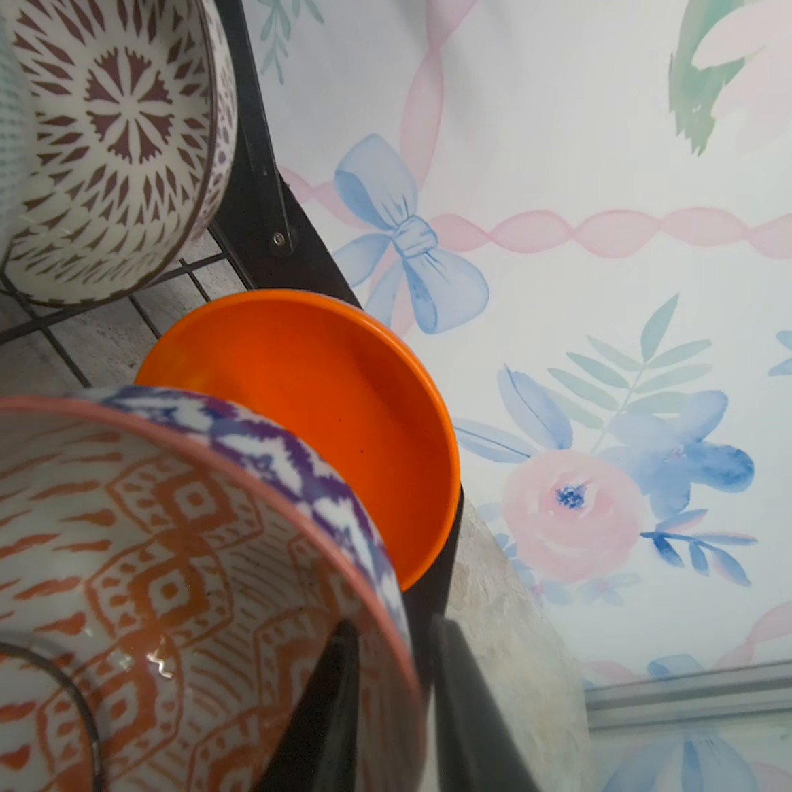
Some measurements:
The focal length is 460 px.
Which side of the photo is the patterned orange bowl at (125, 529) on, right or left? Left.
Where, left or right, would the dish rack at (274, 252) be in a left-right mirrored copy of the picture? Right.
